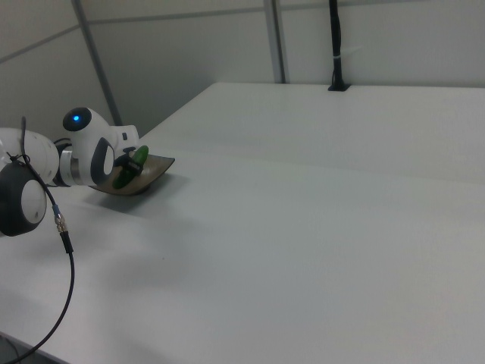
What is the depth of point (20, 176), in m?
0.705
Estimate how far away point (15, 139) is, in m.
0.784
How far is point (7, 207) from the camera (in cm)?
67.4
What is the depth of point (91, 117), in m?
1.070
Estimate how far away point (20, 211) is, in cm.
68.6
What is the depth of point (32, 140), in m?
0.824
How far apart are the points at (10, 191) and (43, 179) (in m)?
0.184
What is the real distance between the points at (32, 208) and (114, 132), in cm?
51.2
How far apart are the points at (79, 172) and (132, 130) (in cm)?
20.5
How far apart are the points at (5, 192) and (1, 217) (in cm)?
3.7
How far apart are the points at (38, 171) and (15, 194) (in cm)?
15.9
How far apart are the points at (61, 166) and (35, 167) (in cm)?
26.0
